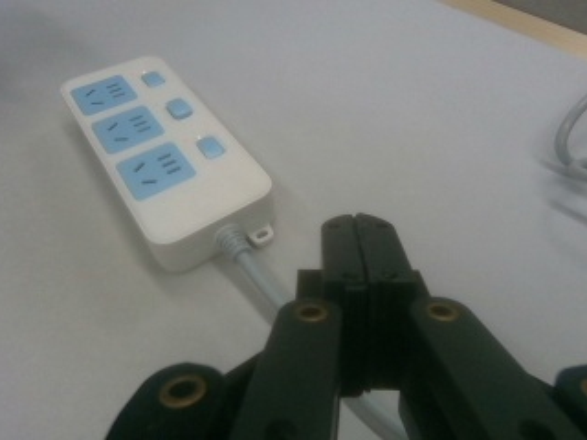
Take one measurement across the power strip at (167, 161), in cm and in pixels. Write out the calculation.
Real span ≈ 7.1 cm
Endpoints: (118, 190), (227, 128)
Apparent span = √((227 - 118)² + (190 - 128)²) = 125 px
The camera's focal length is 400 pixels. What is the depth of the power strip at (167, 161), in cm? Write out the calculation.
Depth = focal length × real span / apparent span = 400 × 7.1 / 125 = 22.7 cm
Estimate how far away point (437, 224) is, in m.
0.24
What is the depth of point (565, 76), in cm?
34.1
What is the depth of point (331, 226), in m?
0.12
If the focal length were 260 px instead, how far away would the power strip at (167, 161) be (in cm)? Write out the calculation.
Depth = focal length × real span / apparent span = 260 × 7.1 / 125 = 14.8 cm
